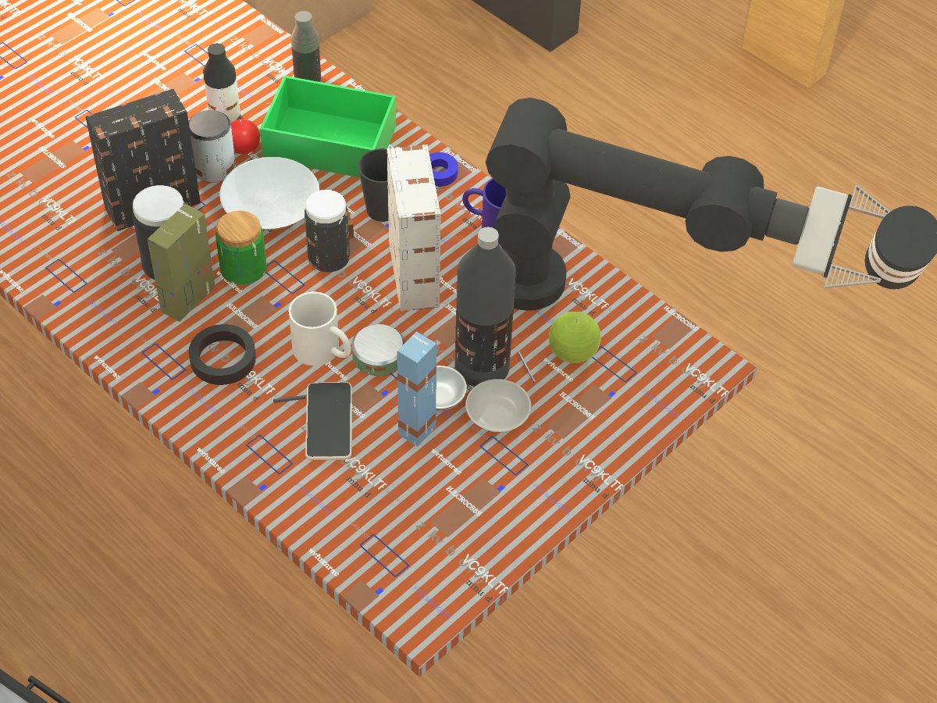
the bottle near (484,310) ↔ the box near (417,388) distance: 0.16 m
distance from camera to the bottle near (484,310): 2.53 m
closer: the point at (85,24) or the box near (417,388): the box near (417,388)
distance from camera to the point at (359,465): 2.58 m
